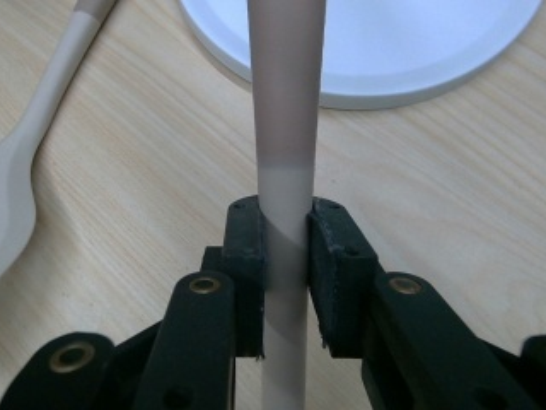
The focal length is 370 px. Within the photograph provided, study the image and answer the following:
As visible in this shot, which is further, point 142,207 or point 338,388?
point 142,207

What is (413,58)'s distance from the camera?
18.7 centimetres

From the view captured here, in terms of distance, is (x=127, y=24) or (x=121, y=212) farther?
(x=127, y=24)

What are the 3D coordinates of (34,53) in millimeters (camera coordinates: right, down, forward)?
(-136, -86, 202)

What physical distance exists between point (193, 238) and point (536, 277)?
0.509ft

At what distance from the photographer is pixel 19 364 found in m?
0.16

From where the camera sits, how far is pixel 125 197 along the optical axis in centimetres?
18.0

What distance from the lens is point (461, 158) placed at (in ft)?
0.60

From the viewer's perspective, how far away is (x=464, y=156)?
185 millimetres

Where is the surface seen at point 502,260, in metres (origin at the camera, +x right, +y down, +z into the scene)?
(0.103, 0.025, 0.172)

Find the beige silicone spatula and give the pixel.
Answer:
(284, 128)

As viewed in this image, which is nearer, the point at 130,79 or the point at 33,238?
the point at 33,238

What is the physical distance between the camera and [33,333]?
0.16 m

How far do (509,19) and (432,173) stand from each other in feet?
0.29

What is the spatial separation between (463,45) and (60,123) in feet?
0.69

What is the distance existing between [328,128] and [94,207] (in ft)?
0.40

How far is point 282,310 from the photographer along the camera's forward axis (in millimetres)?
94

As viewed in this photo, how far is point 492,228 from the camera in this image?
17.6 cm
